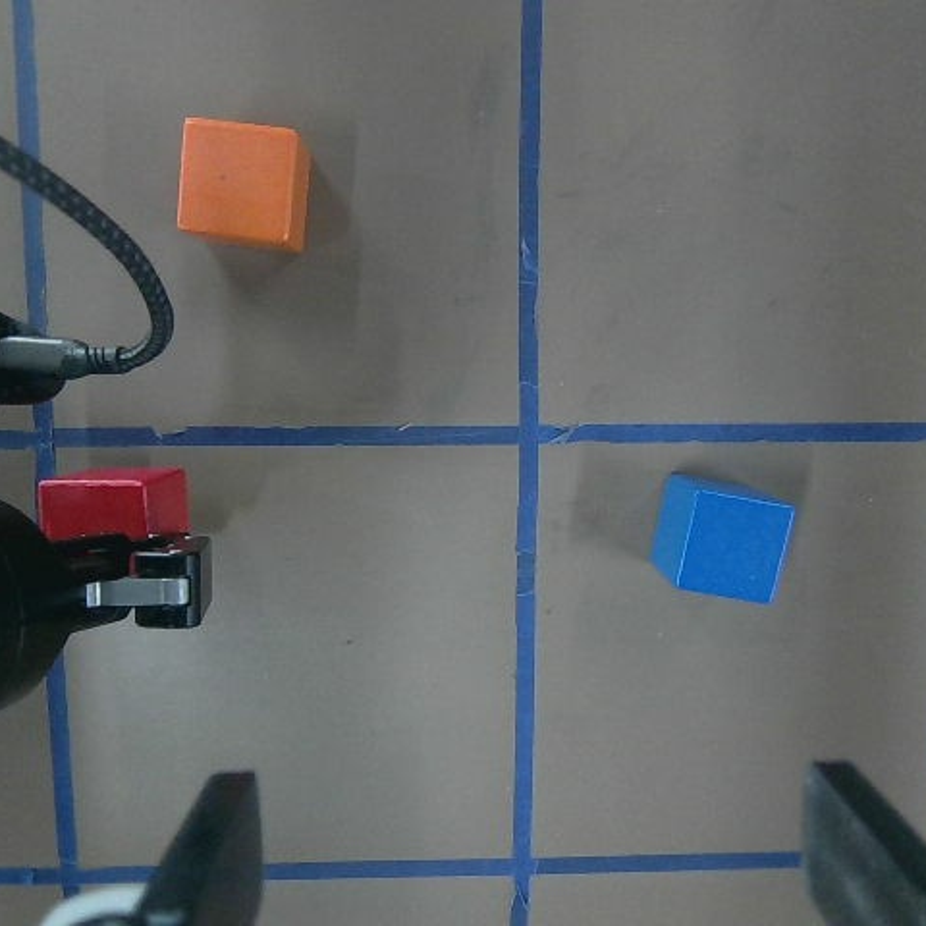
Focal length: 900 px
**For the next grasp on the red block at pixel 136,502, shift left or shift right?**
left

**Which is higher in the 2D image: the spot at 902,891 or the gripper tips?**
The gripper tips.

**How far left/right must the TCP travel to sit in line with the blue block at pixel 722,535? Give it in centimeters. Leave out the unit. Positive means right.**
11.1

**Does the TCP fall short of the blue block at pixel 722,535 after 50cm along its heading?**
No.

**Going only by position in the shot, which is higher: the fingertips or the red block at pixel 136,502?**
The red block at pixel 136,502.

